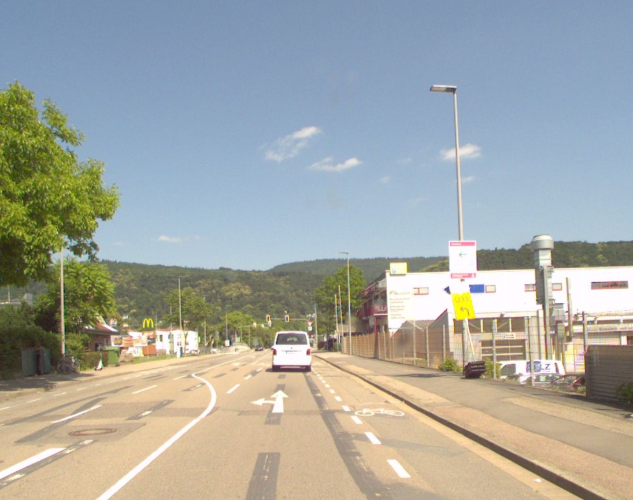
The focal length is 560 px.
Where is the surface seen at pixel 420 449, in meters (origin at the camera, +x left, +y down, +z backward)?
(-1.49, 2.83, -7.83)

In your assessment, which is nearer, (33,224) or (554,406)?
(554,406)

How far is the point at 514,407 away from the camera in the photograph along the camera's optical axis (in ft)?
35.7

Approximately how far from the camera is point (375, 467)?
6677 mm

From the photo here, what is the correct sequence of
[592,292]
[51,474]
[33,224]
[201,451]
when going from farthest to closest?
[592,292], [33,224], [201,451], [51,474]

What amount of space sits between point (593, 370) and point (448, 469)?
5.48 m

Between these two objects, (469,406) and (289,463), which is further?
(469,406)

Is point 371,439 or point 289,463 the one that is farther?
point 371,439

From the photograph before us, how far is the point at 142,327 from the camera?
196ft

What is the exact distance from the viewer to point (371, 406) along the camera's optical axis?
44.2 ft

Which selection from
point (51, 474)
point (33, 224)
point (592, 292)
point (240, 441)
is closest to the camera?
point (51, 474)

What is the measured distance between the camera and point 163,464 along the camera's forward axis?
22.5ft

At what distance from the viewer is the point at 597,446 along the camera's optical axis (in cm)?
707

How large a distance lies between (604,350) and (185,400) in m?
10.2

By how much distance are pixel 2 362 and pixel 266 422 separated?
57.6ft

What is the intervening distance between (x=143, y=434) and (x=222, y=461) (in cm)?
276

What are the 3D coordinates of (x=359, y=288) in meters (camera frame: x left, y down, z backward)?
(-5.59, 5.19, -74.52)

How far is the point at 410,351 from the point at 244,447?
19540 mm

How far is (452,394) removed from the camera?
1381cm

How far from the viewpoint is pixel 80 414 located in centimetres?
1279

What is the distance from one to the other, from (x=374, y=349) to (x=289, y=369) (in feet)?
41.7

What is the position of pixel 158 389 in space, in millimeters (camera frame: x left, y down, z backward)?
(5658, 4894, -19260)

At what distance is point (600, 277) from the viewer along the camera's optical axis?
216ft
